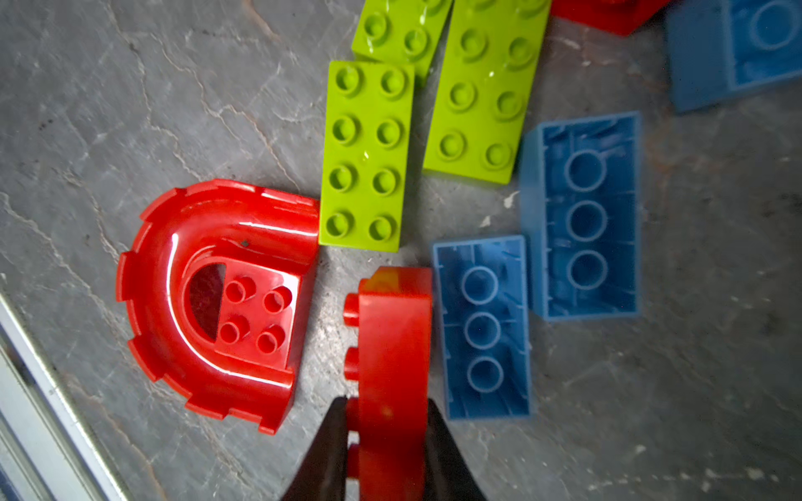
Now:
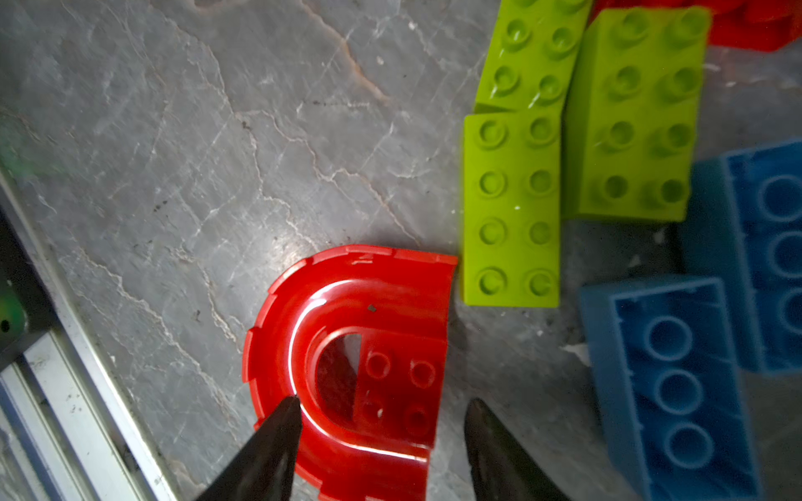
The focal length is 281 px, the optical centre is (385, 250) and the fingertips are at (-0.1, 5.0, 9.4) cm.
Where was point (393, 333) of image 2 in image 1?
[256, 265]
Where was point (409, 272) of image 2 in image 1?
[274, 210]
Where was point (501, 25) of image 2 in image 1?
out of view
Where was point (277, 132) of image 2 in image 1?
[165, 60]
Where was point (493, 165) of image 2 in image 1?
[348, 112]
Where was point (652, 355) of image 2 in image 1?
[466, 298]
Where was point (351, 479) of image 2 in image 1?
[216, 392]
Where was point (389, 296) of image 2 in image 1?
[258, 231]
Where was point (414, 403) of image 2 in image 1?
[267, 328]
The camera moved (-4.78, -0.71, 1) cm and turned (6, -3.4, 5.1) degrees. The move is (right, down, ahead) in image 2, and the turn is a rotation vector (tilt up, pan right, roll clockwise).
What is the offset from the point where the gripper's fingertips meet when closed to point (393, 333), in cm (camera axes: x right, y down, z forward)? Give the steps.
Same point in image 1: (256, 265)
Lens distortion: small
Corrected for the turn = (256, 265) rotated by (-6, 3.4, -5.1) degrees = (277, 305)
Parallax in x = 277 - 393 = -116 px
Pixels from centre = 277 - 385 = -108 px
Depth = (focal length × move right - pixels from centre × move ahead) / parallax = (281 × (-4.78) - (-108) × 1) / (-116) = (-1343.18 - (-108)) / (-116) = -1235.18 / (-116) = 10.6 cm
Right of the camera = (x - centre x) × depth / focal length = (393 - 385) × 10.6 / 281 = 0.3 cm
Down from the camera = (y - centre y) × depth / focal length = (333 - 250) × 10.6 / 281 = 3.1 cm
From the fingertips = (right, down, depth) - fingertips = (0.3, 3.1, 10.6) - (-0.1, 5.0, 9.4) = (0.4, -1.9, 1.2) cm
Between the fingers? no
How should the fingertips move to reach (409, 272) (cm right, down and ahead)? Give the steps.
Same point in image 1: (274, 210)
Lens distortion: small
Corrected for the turn = (274, 210) rotated by (-6, 3.4, -5.1) degrees = (292, 249)
Parallax in x = 292 - 409 = -117 px
Pixels from centre = 292 - 385 = -93 px
Depth = (focal length × move right - pixels from centre × move ahead) / parallax = (281 × (-4.78) - (-93) × 1) / (-117) = (-1343.18 - (-93)) / (-117) = -1250.18 / (-117) = 10.7 cm
Right of the camera = (x - centre x) × depth / focal length = (409 - 385) × 10.7 / 281 = 0.9 cm
Down from the camera = (y - centre y) × depth / focal length = (272 - 250) × 10.7 / 281 = 0.8 cm
From the fingertips = (right, down, depth) - fingertips = (0.9, 0.8, 10.7) - (-0.1, 5.0, 9.4) = (1.0, -4.2, 1.3) cm
Between the fingers? no
